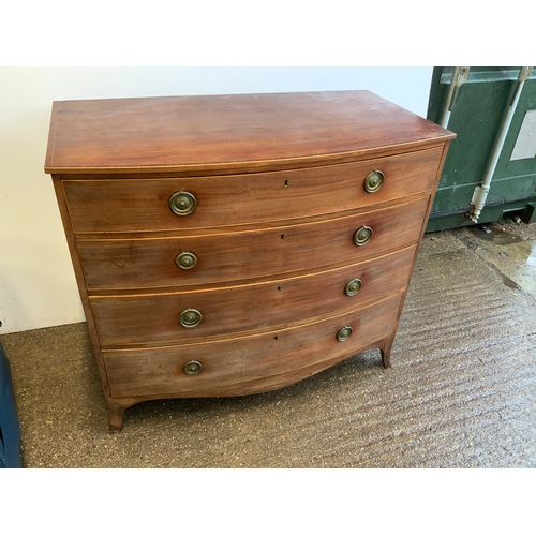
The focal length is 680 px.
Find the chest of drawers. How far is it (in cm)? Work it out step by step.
Location: (238, 233)
Edges: (74, 265), (431, 197)
Apparent size = sqrt((431 - 74)^2 + (265 - 197)^2) = 363 px
True size ≈ 101.9 cm
Depth = focal length * true size / apparent size = 680 * 101.9 / 363 = 190.9 cm
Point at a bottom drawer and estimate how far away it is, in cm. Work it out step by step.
Location: (249, 357)
Edges: (109, 385), (395, 329)
Apparent size = sqrt((395 - 109)^2 + (385 - 329)^2) = 291 px
True size ≈ 90.3 cm
Depth = focal length * true size / apparent size = 680 * 90.3 / 291 = 211.0 cm
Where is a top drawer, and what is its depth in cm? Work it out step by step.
Location: (243, 195)
Edges: (70, 211), (433, 176)
Apparent size = sqrt((433 - 70)^2 + (211 - 176)^2) = 365 px
True size ≈ 95.2 cm
Depth = focal length * true size / apparent size = 680 * 95.2 / 365 = 177.4 cm
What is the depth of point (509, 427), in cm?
228.2
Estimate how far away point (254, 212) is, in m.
1.805
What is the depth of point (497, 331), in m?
2.694
